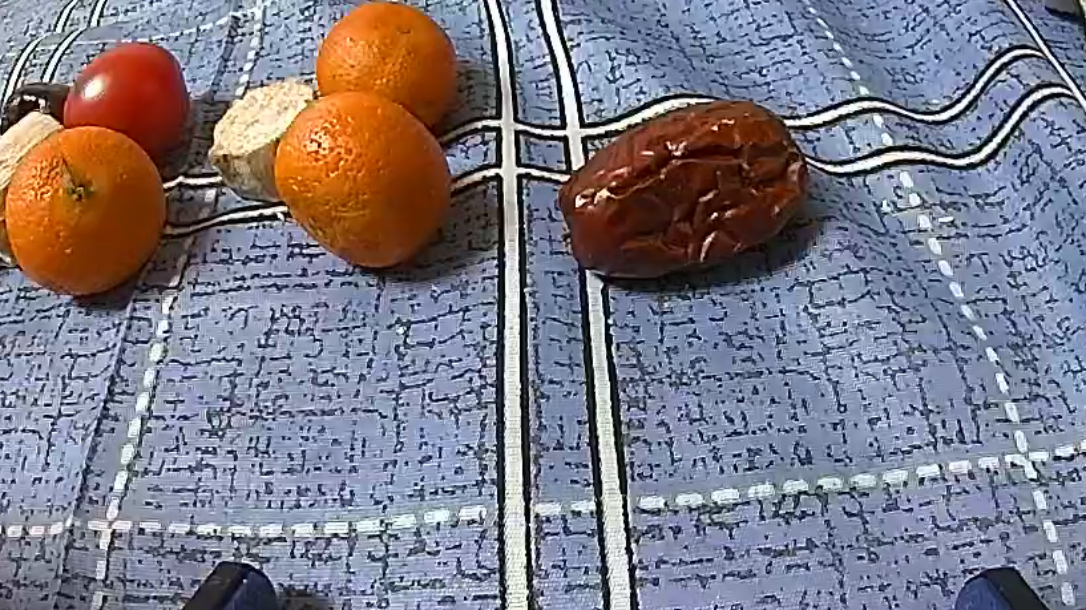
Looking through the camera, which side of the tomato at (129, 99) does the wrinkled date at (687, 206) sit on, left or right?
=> Right
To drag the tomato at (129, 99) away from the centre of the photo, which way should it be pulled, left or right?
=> Left
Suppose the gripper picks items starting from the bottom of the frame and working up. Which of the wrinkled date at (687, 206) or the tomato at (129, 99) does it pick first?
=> The wrinkled date
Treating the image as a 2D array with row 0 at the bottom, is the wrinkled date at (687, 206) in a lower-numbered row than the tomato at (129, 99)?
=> Yes
